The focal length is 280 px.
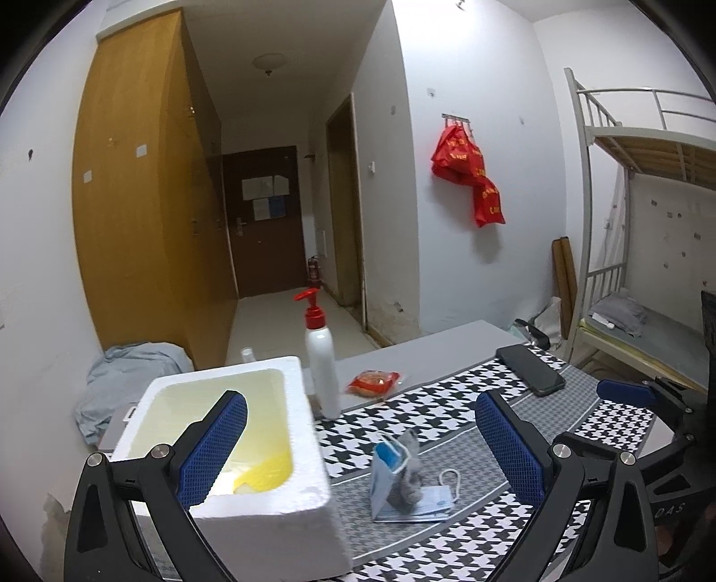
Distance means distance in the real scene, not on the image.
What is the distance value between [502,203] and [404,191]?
679 millimetres

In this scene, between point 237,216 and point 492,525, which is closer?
point 492,525

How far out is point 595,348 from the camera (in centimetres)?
149.9

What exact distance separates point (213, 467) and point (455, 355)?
54.1 cm

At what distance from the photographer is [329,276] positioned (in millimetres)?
3371

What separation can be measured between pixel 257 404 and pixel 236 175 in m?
3.814

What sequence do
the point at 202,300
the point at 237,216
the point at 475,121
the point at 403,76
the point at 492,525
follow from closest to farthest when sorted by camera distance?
the point at 492,525 < the point at 403,76 < the point at 475,121 < the point at 202,300 < the point at 237,216

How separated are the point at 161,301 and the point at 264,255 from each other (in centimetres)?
265.4

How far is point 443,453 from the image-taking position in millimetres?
322

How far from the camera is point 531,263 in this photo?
1.776m

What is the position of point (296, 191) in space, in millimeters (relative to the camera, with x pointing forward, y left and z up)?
(3515, 895, 1670)

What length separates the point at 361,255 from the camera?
2.348 m

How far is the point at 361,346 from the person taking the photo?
87.76 inches

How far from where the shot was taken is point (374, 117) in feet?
4.930

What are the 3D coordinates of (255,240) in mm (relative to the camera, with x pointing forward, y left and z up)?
(3535, 1445, 989)

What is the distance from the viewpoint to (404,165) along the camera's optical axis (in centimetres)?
134.6

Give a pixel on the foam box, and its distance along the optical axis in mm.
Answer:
(251,448), 278 mm

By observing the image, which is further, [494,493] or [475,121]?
[475,121]
